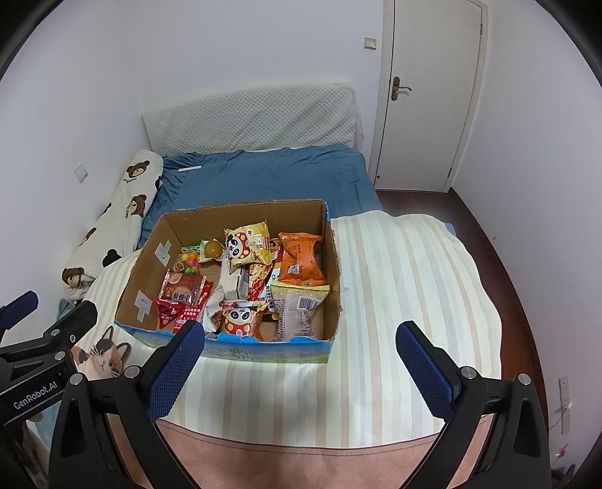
Input: Tell me whether point (415, 96) is closer to the camera than point (431, 206). Reply YES or NO.
Output: YES
Input: which is deeper point (274, 74) or point (335, 114)
Tell me briefly.
Output: Probably point (335, 114).
Input: What's the distance from my viewpoint to point (237, 110)? Answer in a sentence.
Output: The depth is 1.46 m.
Input: closer one? point (394, 274) / point (187, 190)
Answer in a sentence.
Output: It's point (394, 274).
Input: So how far is point (335, 114) from point (274, 74)? Tell me briefly.
Output: Best guess: 0.58 m.
Input: What's the spatial distance between point (394, 274) and point (431, 206)? Tell me briefly.
Output: Approximately 2.00 m.
